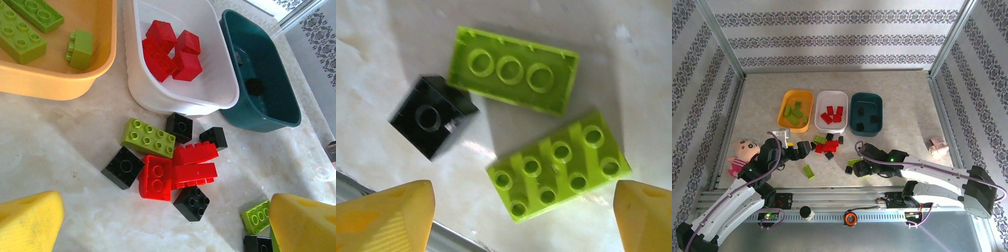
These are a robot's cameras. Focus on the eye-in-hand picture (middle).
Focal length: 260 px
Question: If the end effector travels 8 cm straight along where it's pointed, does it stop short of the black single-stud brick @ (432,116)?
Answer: no

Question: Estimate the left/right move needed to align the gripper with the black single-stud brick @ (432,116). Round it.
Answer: left: 5 cm

